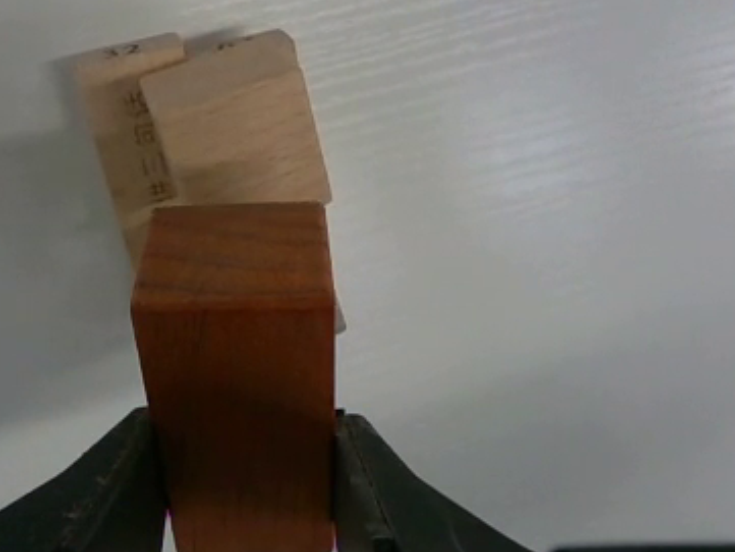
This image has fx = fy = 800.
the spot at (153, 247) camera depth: 12.4 cm
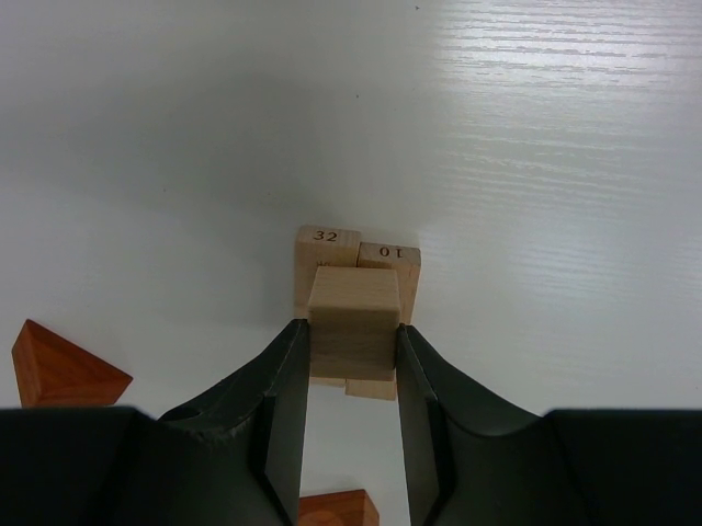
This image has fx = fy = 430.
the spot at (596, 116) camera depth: 14.5 cm
